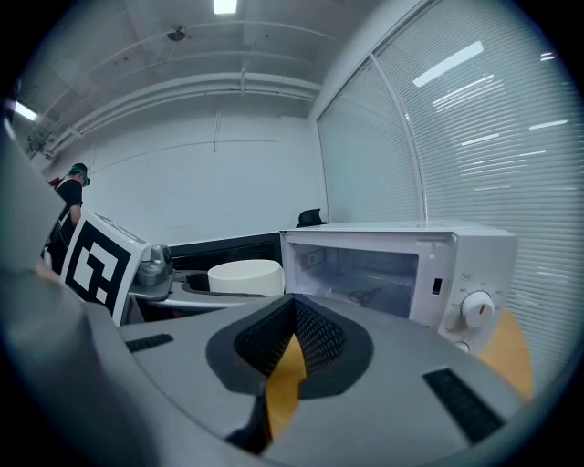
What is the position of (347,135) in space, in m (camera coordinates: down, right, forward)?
(-0.980, 0.552, 1.202)

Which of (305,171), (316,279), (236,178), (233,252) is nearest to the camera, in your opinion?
(233,252)

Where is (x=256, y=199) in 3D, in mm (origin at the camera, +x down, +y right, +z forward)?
(-409, -479, 1740)

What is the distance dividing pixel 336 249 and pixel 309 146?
1.952m

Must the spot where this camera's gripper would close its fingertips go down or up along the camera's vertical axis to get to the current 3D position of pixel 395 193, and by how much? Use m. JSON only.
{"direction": "up", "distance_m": 0.317}

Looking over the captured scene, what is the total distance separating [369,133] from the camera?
94.4cm

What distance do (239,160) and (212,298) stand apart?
1.975 m

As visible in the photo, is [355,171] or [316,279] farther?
[355,171]

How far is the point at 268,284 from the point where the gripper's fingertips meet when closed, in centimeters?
2.7

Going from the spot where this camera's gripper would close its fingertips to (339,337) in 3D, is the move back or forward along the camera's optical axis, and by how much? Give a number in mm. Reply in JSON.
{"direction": "back", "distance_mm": 48}

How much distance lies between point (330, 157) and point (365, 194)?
73.3 cm

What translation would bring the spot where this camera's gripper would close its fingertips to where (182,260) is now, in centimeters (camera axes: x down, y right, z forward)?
(0.5, -21.1, 11.7)

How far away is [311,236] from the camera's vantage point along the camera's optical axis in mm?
295

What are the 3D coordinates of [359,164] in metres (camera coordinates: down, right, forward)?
(-0.607, 0.610, 1.127)

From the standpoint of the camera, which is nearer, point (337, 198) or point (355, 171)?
point (355, 171)

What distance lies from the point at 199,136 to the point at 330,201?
2.046 metres

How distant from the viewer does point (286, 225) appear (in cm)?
184.7

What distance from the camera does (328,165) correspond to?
5.288 ft

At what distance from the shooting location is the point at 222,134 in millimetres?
1585

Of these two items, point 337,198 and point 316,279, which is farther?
point 337,198

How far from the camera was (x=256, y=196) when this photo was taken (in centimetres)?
174.0

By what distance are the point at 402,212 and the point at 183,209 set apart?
89.27 inches

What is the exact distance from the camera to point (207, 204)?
156.8cm

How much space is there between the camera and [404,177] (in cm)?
74.5

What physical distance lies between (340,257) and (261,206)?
4.652ft

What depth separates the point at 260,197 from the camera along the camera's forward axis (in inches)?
68.95

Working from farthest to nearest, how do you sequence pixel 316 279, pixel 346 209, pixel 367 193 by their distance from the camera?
1. pixel 346 209
2. pixel 367 193
3. pixel 316 279
